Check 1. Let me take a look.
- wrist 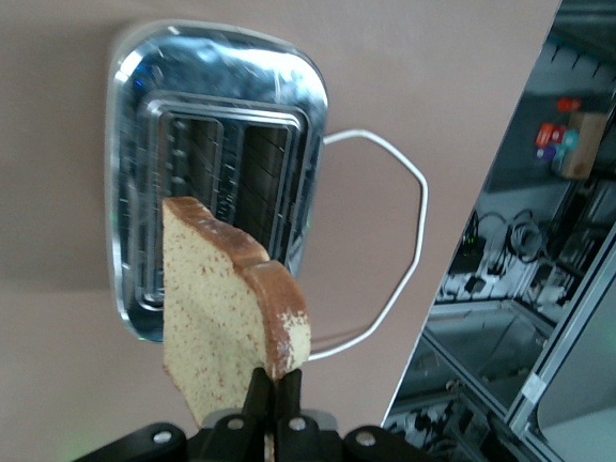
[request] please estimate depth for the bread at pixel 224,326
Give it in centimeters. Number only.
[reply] 17.0
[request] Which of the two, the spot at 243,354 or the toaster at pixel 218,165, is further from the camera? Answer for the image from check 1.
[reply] toaster at pixel 218,165
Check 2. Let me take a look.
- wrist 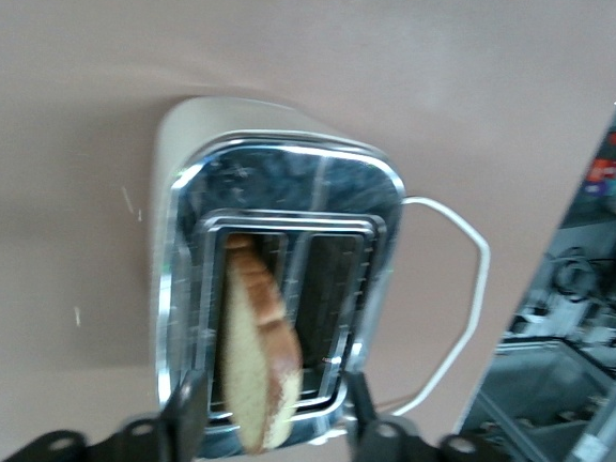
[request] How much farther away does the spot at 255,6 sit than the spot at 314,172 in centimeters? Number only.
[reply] 11.9
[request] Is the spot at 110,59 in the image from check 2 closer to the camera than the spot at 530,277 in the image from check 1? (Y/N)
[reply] Y
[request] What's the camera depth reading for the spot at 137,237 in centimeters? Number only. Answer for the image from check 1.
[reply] 29.9
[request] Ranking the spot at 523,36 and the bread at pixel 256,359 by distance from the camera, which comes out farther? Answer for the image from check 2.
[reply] spot at 523,36
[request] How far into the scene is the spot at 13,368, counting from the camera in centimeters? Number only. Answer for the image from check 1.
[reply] 47.9
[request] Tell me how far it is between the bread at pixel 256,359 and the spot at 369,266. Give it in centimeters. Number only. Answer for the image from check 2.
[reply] 10.5
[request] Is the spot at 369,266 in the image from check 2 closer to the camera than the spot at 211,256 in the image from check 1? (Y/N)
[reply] N
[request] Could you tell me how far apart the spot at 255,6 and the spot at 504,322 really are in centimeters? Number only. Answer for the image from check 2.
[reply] 58.0
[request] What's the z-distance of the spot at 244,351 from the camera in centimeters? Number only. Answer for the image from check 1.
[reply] 15.8
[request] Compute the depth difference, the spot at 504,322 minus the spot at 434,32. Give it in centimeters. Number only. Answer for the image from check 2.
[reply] 23.5
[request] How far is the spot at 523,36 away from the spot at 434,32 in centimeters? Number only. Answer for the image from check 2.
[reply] 11.8
